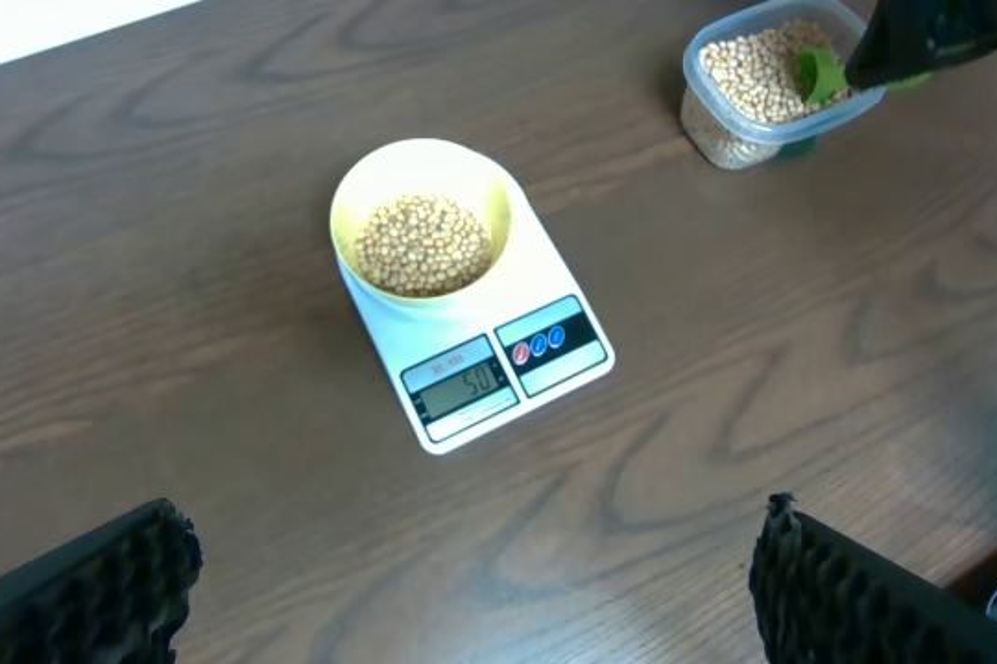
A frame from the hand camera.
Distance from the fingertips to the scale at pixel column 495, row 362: 32.7 cm.
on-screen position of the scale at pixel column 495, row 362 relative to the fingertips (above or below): Above.
